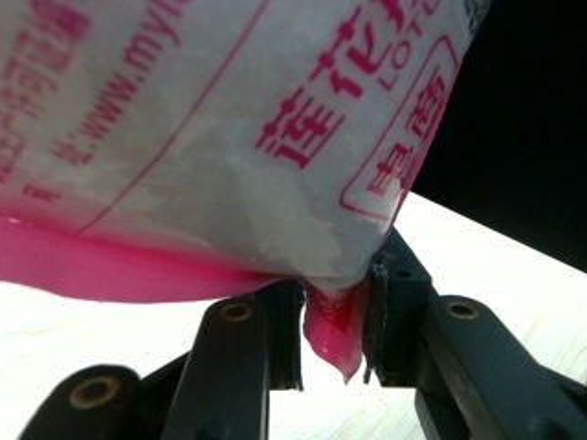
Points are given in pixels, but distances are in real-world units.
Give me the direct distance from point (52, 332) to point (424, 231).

0.246 m

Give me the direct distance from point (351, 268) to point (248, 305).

0.020 m

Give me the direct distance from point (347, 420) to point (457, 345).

0.106 m

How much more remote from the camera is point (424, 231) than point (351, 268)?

0.228 m

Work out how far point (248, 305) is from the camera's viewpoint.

0.074 m

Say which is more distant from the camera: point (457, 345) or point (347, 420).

Point (347, 420)

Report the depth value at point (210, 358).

0.061 m

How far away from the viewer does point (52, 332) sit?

0.161 m

